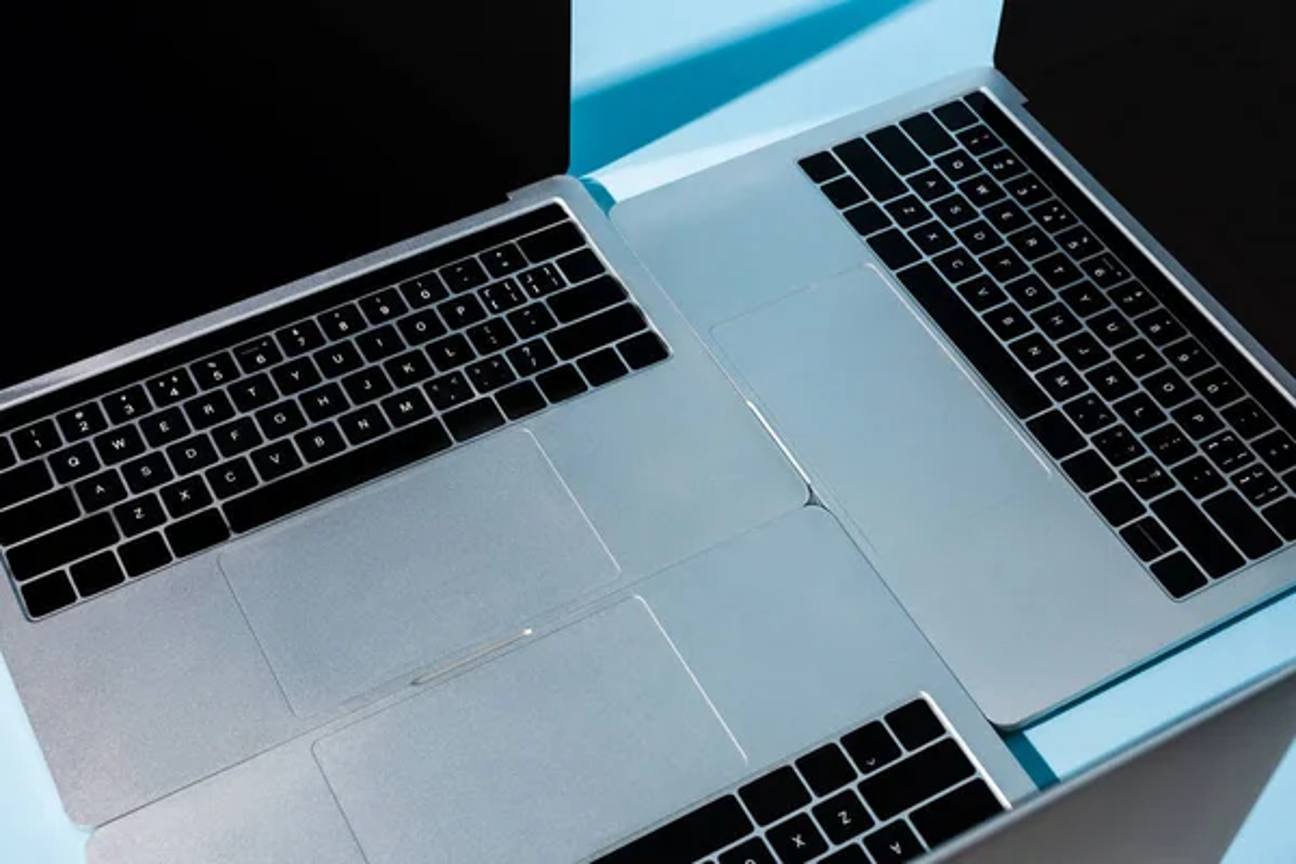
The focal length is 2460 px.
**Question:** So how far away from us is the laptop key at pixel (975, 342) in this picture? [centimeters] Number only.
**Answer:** 99.5

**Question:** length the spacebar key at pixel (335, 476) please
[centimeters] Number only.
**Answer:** 9.0

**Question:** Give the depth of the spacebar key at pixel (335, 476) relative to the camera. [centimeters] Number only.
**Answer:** 94.4

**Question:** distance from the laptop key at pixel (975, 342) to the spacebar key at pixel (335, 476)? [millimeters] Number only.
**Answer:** 262

